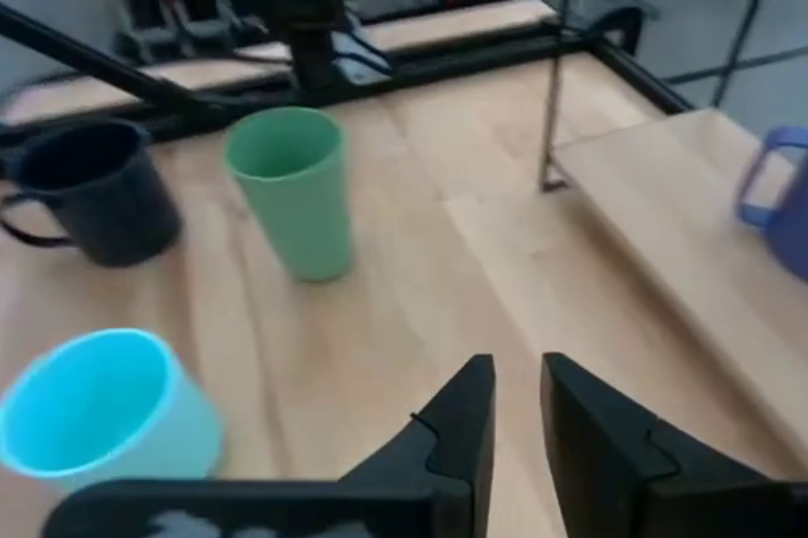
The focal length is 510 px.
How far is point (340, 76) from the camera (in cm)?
59.9
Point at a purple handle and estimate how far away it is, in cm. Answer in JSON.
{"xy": [796, 136], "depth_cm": 34.5}
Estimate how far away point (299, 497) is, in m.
0.03
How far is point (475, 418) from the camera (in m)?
0.07
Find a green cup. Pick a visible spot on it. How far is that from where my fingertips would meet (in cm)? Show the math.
Where the fingertips would meet: pixel (515, 372), depth ≈ 10.9 cm
Green cup: pixel (286, 141), depth ≈ 39.0 cm
Ahead = object depth - fingertip depth = 39.0 - 10.9 = 28.1 cm
Right of the fingertips ≈ -14.8 cm
Down from the fingertips ≈ -12.9 cm
Total distance = √(ahead² + right² + down²) = √(28.1² + (-14.8)² + (-12.9)²) = 34.3 cm
